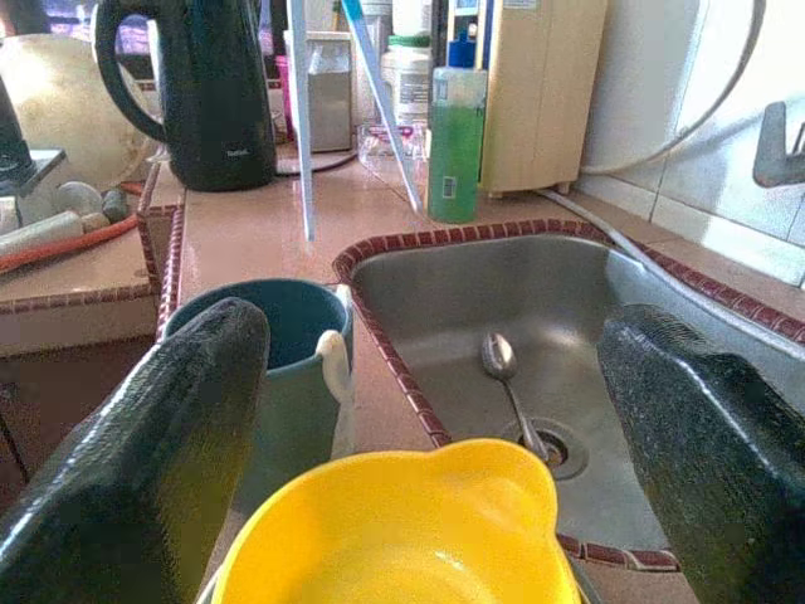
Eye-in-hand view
> How much is the width of the green soap bottle? Answer in centimetres. No need to be exact. Say it as you would aloud.
Six centimetres.
> Identify the one closer to the camera: the bowl or the green soap bottle.
The bowl.
> how long is the green soap bottle actually, not in the image
Answer in centimetres. No need to be exact. Say it as you would aloud.
Twenty centimetres.
